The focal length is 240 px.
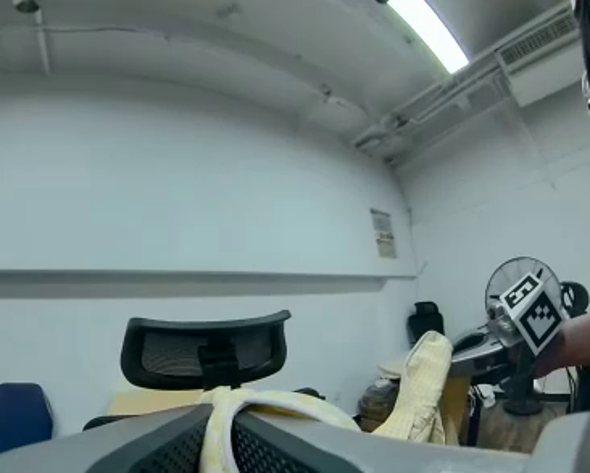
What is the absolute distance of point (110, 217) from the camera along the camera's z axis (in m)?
1.20

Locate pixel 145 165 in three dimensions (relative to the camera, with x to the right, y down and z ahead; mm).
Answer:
(-962, -518, 1430)

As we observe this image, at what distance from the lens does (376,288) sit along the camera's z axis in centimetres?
268.8

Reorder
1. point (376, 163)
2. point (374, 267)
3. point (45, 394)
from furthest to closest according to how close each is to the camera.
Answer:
point (376, 163), point (374, 267), point (45, 394)

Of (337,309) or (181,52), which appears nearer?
(181,52)

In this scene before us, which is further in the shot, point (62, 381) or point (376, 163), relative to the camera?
point (376, 163)

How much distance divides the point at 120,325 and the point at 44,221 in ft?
2.59

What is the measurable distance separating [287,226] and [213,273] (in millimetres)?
747

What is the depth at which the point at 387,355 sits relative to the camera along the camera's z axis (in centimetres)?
255.1

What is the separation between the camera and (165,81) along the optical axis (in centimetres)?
172.4

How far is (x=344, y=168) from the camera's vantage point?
275.0 cm

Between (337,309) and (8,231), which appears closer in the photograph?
(8,231)

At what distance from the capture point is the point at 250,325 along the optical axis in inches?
15.06

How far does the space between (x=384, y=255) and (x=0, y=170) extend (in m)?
3.43

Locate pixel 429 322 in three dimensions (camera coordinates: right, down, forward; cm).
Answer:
(161.1, 92.3, 274.1)

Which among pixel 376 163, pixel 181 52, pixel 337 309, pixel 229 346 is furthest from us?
pixel 376 163

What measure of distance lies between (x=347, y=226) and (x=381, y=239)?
57.1 centimetres

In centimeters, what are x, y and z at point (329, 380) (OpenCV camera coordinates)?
(36.7, 124.8, 199.7)

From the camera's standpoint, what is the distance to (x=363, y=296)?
2523 mm

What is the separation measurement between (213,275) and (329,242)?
3.634 ft

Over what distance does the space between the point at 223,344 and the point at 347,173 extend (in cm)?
264.3

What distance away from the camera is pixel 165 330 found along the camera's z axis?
1.004ft

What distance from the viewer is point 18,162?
0.90 m
